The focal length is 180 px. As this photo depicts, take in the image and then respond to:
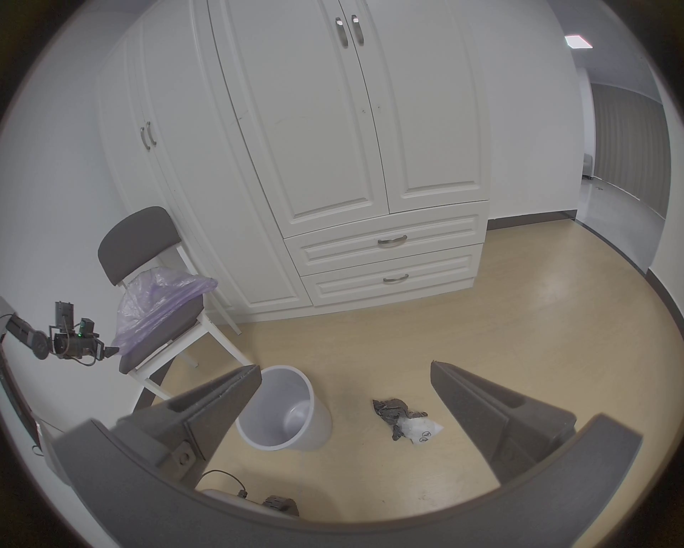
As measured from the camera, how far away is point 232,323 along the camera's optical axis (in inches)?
36.41

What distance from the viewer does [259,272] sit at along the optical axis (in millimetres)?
773

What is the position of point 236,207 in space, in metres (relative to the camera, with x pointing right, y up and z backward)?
(-0.389, 0.247, -0.597)

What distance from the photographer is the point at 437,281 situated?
78.0cm

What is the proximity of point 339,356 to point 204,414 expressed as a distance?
2.424ft

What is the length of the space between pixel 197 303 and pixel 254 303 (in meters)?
0.423

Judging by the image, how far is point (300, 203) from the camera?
0.596m

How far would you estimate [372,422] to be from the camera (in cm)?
48.8

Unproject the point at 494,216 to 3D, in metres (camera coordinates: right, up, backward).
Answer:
(1.150, 0.438, -1.120)

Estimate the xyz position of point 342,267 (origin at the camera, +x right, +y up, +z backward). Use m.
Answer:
(0.001, 0.030, -0.749)

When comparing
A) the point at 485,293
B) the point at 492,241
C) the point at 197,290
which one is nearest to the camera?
the point at 197,290

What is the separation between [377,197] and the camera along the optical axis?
1.905 ft

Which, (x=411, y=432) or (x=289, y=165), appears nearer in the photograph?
(x=411, y=432)

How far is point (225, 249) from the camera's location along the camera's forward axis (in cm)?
70.4

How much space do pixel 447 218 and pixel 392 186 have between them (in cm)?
24.2

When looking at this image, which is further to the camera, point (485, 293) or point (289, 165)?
point (485, 293)

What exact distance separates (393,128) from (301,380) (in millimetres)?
776

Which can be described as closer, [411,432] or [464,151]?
[411,432]

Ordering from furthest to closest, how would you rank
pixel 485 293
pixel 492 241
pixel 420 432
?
pixel 492 241 → pixel 485 293 → pixel 420 432

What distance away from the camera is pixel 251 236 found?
0.669 m

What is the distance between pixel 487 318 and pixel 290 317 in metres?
0.951

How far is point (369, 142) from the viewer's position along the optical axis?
1.569ft

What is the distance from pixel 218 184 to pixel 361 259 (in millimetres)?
608
